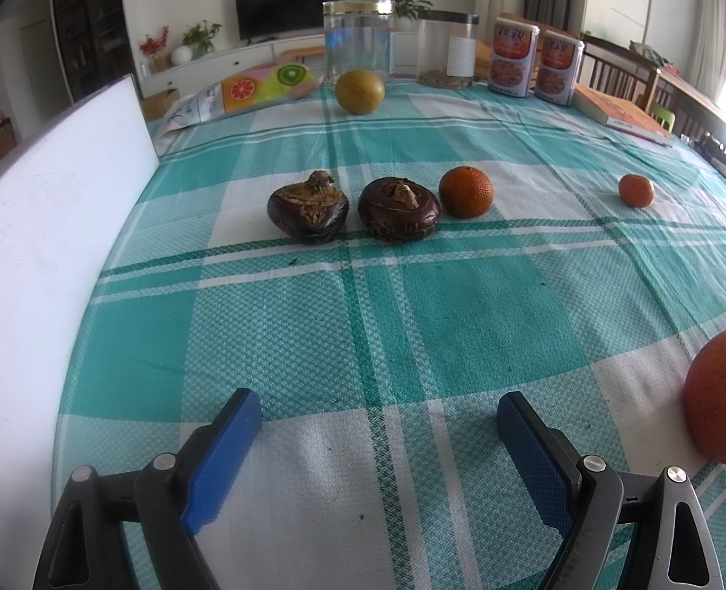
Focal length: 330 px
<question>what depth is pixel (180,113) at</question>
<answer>approximately 11.9 inches</answer>
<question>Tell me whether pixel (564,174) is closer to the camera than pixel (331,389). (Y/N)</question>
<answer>N</answer>
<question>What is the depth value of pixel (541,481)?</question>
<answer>approximately 2.7 inches</answer>
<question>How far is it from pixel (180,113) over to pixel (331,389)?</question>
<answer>approximately 14.7 inches</answer>
